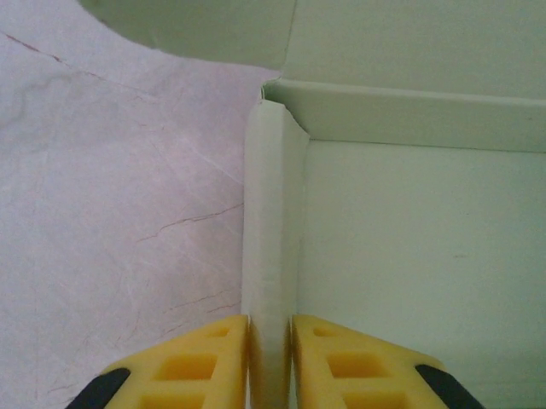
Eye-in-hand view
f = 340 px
(1) Horizontal alignment with the box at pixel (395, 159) requires moving which way, left or right?
[A] left
[B] right
Solution: B
(2) How far into the scene is the box, counting from the camera?
[A] 12.1 cm
[B] 112.1 cm
[C] 53.4 cm
[D] 25.4 cm
Solution: A
(3) Homework: in the wrist camera image, how far above or below the gripper axis is the box?
[A] down: 3.4 cm
[B] up: 3.4 cm
Solution: B
